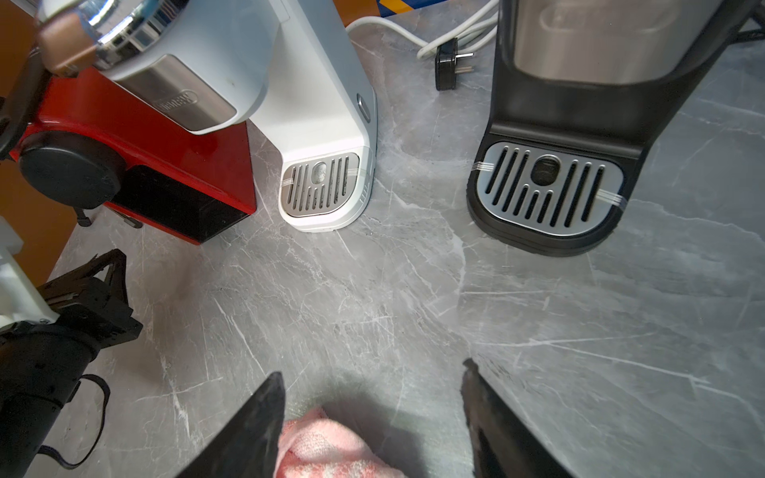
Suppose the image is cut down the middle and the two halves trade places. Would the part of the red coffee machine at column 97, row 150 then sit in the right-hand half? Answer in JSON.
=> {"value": "yes"}
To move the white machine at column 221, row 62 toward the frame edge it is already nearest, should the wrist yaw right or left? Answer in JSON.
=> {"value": "right"}
